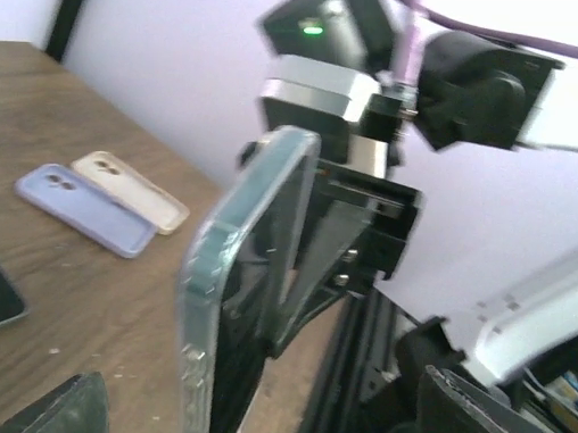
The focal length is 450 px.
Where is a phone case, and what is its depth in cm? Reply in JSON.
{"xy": [54, 188], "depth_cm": 52.0}
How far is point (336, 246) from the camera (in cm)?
21.2
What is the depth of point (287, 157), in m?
0.122
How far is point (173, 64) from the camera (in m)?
0.773
